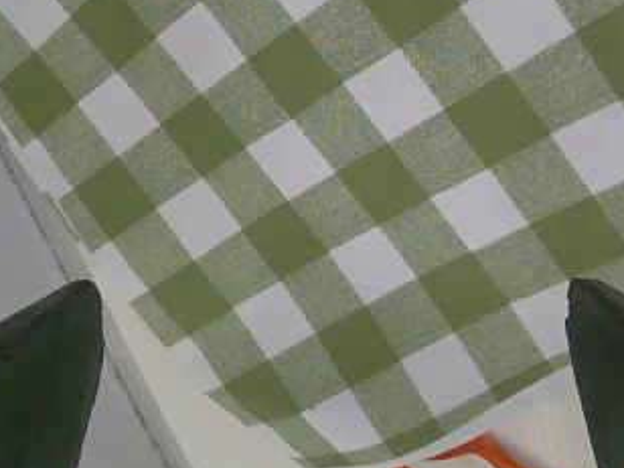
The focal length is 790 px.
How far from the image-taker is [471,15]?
239 mm

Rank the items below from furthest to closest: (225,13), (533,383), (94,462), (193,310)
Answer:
1. (94,462)
2. (193,310)
3. (533,383)
4. (225,13)

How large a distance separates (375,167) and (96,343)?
15.1cm

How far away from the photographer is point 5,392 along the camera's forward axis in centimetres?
10.9

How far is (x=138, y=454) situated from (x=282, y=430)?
154 mm

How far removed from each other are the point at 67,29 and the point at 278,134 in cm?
8.9

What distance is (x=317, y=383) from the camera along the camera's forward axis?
0.33 meters

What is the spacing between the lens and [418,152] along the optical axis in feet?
0.89

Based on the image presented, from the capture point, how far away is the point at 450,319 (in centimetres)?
30.1

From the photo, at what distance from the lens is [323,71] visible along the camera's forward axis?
0.874 feet

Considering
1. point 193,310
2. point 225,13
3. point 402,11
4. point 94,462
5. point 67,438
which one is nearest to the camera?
point 67,438

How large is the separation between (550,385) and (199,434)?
0.580 feet

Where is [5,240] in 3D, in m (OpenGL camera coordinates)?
(-0.157, -0.003, -0.409)

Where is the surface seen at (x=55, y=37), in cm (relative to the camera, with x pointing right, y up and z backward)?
(-9.6, 7.4, -29.8)

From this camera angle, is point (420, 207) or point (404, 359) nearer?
point (420, 207)

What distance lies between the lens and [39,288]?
1.404 ft

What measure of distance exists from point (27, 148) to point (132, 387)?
0.608 feet

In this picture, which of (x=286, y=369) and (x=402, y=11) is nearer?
(x=402, y=11)

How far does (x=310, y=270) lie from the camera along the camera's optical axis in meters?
0.31

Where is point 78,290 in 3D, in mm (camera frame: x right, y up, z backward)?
(-41, -10, -140)

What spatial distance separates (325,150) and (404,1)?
6.3cm

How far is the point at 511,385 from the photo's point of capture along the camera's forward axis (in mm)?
306
